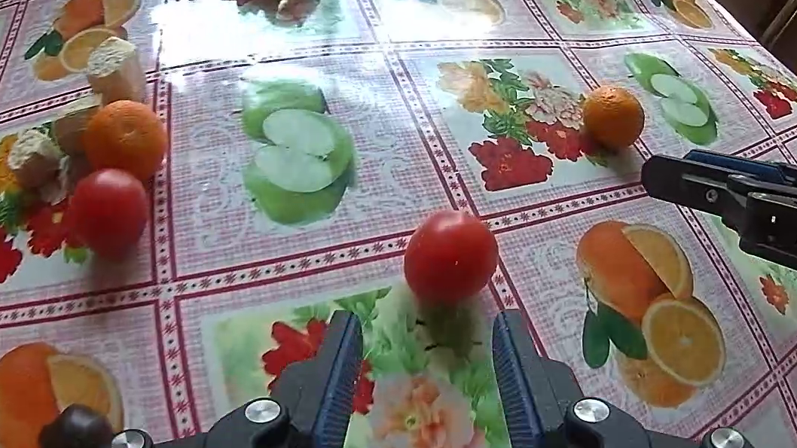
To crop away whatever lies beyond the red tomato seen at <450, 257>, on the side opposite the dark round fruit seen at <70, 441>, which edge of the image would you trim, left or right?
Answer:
Right.
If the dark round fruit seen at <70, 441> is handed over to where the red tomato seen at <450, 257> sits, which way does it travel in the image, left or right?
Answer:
Right.
